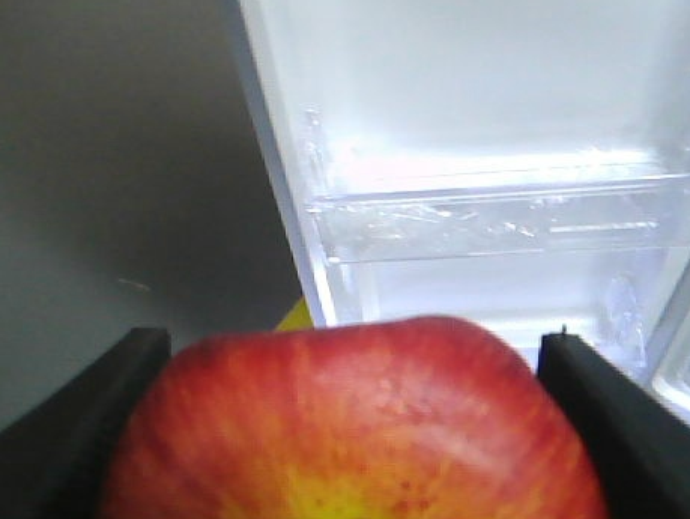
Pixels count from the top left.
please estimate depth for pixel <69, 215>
1491 mm
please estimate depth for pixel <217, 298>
1346 mm
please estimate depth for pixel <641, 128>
530 mm
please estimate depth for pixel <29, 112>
1675 mm
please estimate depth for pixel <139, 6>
1851 mm
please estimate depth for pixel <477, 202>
494 mm
